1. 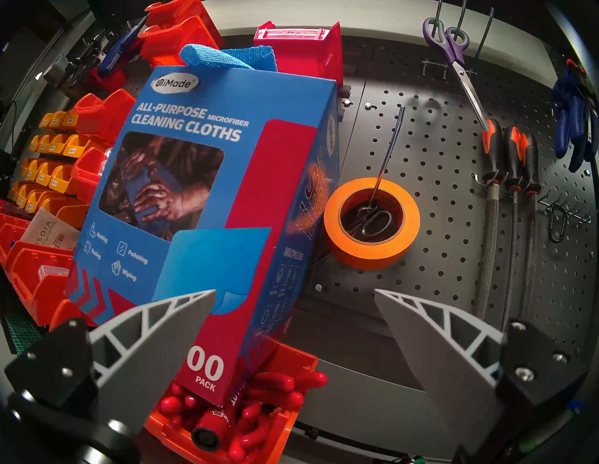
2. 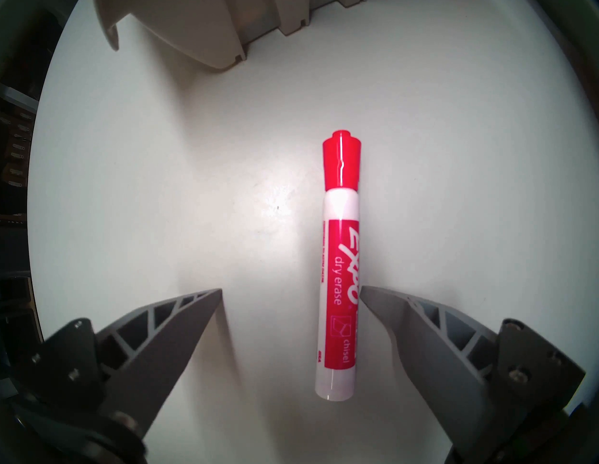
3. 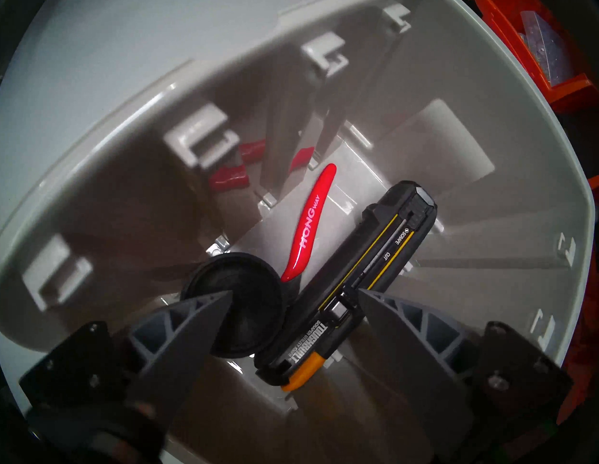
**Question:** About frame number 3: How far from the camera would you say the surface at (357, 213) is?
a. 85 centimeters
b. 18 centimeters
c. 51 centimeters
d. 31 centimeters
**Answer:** b. 18 centimeters

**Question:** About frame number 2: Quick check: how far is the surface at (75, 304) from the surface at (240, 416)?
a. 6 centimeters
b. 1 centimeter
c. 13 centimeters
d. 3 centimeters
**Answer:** c. 13 centimeters

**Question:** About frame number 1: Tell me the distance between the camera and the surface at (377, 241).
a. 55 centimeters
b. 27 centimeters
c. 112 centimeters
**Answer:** b. 27 centimeters

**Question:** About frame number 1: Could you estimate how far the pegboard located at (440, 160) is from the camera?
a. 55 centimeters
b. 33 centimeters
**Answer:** b. 33 centimeters

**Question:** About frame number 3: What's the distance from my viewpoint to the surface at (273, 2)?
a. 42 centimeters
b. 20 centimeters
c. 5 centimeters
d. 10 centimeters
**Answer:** b. 20 centimeters

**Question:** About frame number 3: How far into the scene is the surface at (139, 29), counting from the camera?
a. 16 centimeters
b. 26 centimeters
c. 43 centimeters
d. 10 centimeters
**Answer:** a. 16 centimeters

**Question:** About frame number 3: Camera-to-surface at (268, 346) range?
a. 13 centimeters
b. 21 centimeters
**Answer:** a. 13 centimeters

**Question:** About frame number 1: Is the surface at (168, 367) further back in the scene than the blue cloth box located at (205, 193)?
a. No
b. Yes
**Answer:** a. No

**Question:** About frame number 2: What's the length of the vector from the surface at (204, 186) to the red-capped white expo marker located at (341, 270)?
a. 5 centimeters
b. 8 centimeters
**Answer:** b. 8 centimeters

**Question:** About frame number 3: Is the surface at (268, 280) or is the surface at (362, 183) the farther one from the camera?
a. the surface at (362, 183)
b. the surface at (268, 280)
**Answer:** a. the surface at (362, 183)

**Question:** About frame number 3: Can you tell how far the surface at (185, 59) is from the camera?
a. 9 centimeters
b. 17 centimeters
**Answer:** b. 17 centimeters

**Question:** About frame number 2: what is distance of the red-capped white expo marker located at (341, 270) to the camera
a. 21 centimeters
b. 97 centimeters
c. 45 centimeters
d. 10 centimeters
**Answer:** d. 10 centimeters

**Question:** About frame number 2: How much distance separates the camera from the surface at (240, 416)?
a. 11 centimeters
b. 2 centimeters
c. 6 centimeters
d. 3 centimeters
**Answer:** a. 11 centimeters

